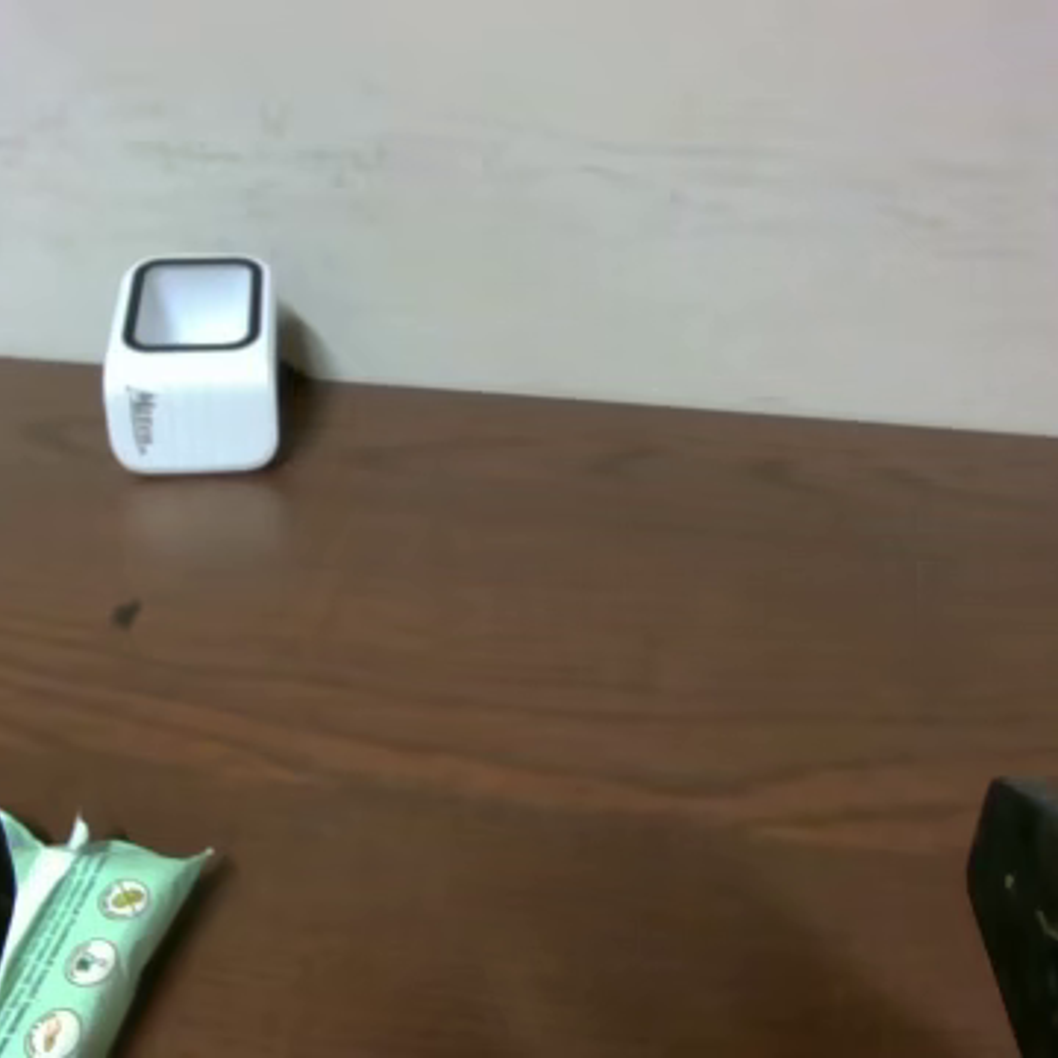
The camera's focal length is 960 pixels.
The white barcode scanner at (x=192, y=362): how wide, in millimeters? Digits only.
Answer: 87
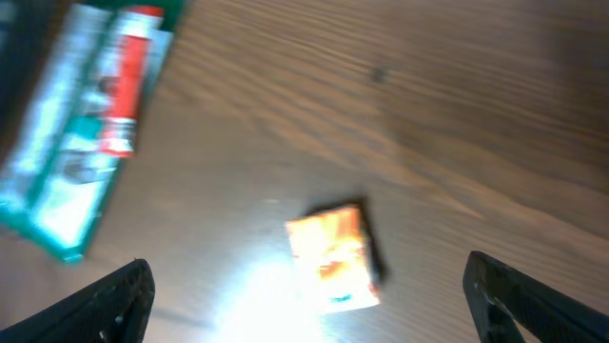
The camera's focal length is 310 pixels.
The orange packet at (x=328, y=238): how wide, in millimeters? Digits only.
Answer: 56
